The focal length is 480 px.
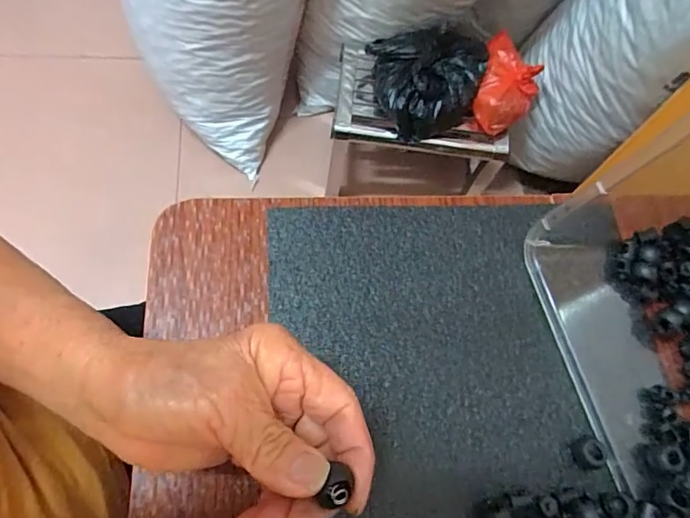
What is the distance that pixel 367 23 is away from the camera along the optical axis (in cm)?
81.3

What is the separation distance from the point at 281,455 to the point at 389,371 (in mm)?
106

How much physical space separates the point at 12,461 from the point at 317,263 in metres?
0.201

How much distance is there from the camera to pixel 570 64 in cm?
72.1

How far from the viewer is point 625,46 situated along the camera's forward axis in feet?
2.012

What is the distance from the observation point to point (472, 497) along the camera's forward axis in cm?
26.5

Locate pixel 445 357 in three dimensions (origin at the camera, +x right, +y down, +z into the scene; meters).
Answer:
(0.062, 0.060, 0.296)

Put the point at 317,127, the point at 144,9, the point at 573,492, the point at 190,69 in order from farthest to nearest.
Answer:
the point at 317,127 > the point at 190,69 > the point at 144,9 > the point at 573,492

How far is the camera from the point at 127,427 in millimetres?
199

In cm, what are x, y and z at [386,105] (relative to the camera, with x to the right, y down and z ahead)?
(6.5, -24.1, 75.6)

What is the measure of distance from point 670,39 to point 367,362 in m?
0.538

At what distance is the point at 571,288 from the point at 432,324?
0.332 feet

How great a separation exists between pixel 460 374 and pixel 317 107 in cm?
82.6

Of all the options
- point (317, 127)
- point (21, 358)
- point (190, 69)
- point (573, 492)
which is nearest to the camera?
point (21, 358)

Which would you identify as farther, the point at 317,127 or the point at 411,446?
the point at 317,127

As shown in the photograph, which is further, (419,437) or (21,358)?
(419,437)

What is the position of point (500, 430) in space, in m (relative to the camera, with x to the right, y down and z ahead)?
(0.092, 0.101, 0.284)

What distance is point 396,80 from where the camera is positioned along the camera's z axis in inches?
29.47

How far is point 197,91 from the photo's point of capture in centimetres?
83.1

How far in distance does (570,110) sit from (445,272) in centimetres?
58.4

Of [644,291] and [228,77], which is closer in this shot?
[644,291]

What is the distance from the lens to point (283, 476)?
19.2 cm

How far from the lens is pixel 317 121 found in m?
1.024
